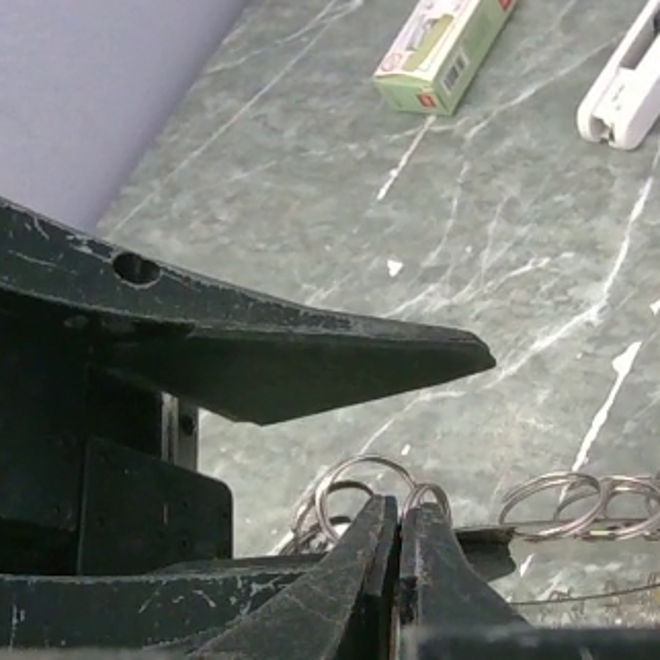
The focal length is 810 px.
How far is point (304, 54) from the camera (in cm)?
68.5
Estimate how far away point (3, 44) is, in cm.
62.6
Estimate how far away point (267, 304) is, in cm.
17.7
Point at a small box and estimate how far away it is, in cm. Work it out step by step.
Location: (425, 74)
Edge pixels: (410, 15), (483, 57)
Size in pixels = sqrt((483 - 410)^2 + (57 - 15)^2) = 84 px
True size ≈ 6.2 cm
Distance from the camera = focal length * true size / size in pixels = 810 * 6.2 / 84 = 59.8 cm
